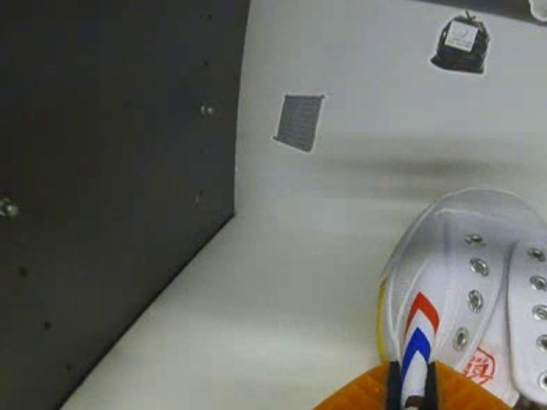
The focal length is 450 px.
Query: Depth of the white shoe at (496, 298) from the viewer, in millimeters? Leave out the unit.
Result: 163
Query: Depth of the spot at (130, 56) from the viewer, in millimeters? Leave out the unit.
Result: 186
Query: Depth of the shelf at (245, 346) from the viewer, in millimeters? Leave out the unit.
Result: 238
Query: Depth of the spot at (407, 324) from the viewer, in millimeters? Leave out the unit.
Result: 150
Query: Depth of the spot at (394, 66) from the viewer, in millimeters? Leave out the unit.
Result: 279
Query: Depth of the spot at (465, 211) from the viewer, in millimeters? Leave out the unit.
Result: 202
